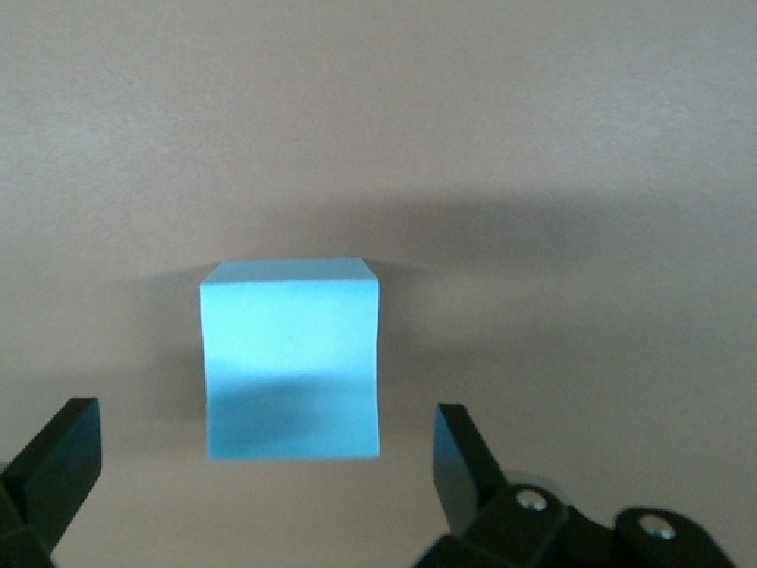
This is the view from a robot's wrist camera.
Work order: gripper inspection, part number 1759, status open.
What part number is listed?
1759
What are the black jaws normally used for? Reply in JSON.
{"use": "gripping and holding objects"}
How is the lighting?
Dim and uneven, with soft shadows
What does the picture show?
A light blue block sits on a plain greyish surface, with the black jaws of a gripper at the bottom of the view.
Determine if the end effector, advanced 2.6 cm along its pointing direction, would still be short of the blue block @ (292, 360). Return a boolean.
False
Across and up/down, how far is the blue block @ (292, 360) from where the TCP is pointing in centimeters? No need to be exact.
Right by 1 cm, up by 2 cm.
